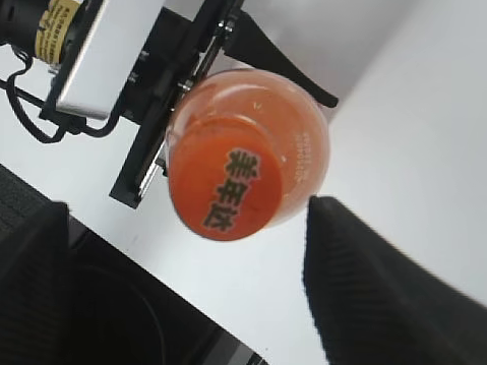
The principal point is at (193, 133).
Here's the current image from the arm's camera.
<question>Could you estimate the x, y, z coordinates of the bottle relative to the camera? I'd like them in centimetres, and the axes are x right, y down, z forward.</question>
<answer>1.4, 0.1, 12.7</answer>
